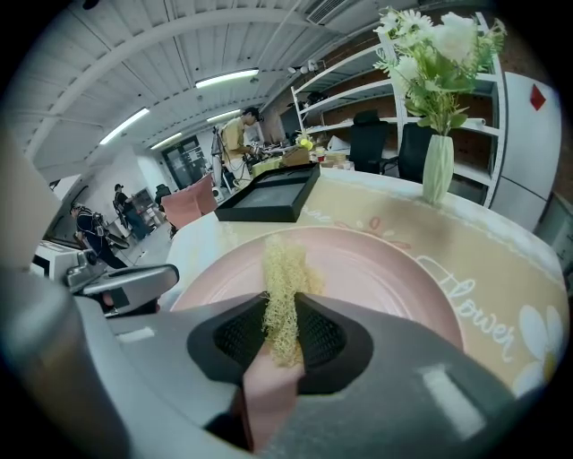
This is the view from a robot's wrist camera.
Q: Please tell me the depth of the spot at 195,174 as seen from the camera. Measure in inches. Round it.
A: The spot at 195,174 sits about 172in away.
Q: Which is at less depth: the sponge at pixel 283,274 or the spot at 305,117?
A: Closer: the sponge at pixel 283,274
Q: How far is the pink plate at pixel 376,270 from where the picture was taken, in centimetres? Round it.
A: It's 12cm away.
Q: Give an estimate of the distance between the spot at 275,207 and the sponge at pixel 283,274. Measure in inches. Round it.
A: 6in or so.
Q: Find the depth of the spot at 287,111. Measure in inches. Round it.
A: Roughly 110in.
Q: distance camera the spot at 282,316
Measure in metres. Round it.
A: It's about 0.10m away.
